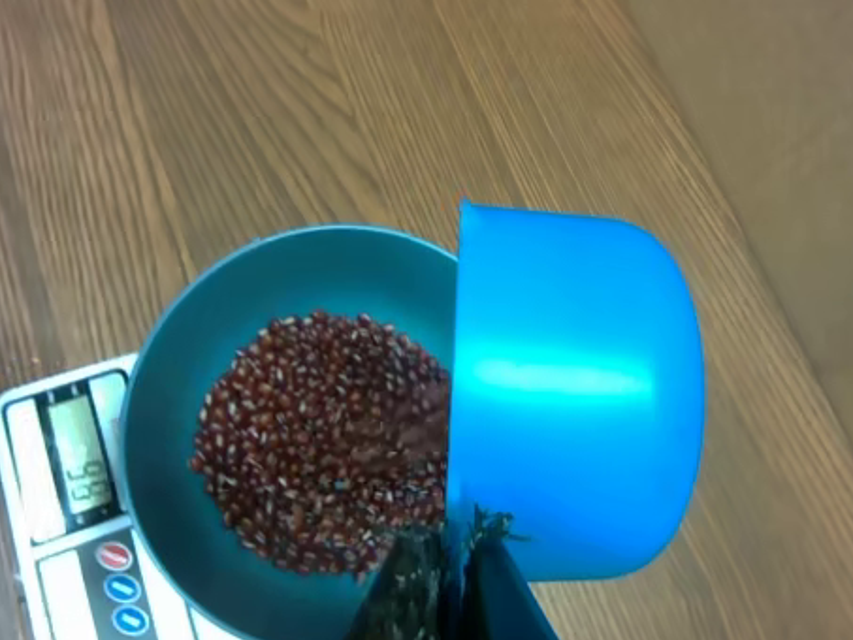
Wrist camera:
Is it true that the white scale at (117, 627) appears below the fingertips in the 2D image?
yes
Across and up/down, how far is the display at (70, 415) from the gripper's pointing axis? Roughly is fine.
left 0.19 m, down 0.08 m
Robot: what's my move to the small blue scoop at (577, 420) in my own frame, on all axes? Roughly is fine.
right 0.02 m, up 0.02 m, forward 0.01 m
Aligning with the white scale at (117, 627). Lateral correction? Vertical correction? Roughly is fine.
left 0.15 m, down 0.16 m
